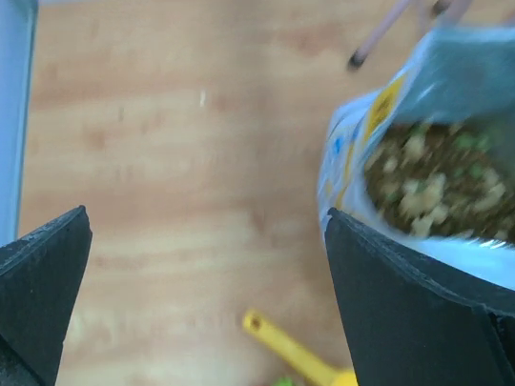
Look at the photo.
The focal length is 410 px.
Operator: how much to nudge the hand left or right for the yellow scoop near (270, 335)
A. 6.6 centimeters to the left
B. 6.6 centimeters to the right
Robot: B. 6.6 centimeters to the right
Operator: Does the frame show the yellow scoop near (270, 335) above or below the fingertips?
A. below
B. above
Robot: A. below
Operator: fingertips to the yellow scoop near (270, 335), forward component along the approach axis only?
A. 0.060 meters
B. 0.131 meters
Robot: A. 0.060 meters
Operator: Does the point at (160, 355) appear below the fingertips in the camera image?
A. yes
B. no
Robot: A. yes
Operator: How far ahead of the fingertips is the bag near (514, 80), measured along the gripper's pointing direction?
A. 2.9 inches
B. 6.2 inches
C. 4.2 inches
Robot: B. 6.2 inches
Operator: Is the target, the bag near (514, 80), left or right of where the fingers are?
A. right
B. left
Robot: A. right
